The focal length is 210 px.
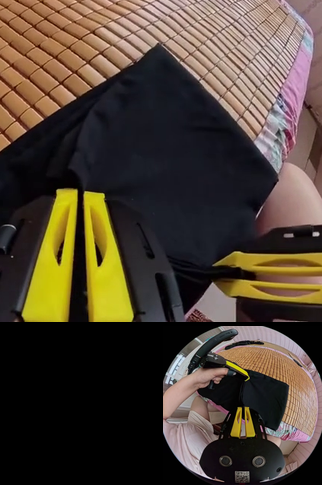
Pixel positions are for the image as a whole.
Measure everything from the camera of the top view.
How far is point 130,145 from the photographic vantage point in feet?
0.818

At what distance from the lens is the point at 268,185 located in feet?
1.065

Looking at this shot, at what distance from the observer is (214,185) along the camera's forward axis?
0.291 metres

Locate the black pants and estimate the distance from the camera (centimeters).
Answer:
[143, 151], 25.4 centimeters

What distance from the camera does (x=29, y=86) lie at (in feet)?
0.767

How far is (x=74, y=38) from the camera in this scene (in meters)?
0.276

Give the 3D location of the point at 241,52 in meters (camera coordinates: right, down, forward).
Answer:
(0.177, -0.218, 0.410)

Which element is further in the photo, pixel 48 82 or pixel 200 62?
pixel 200 62

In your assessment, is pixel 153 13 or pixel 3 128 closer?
pixel 3 128

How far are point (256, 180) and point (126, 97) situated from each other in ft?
0.730

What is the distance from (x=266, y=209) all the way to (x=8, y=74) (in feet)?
1.525

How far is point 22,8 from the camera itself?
10.35 inches

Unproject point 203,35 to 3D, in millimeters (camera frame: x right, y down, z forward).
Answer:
(95, -233, 379)

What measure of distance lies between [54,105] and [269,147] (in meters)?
0.350

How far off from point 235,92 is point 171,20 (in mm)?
169

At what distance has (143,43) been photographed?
315 millimetres

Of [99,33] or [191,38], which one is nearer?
[99,33]

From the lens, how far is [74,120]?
227 millimetres
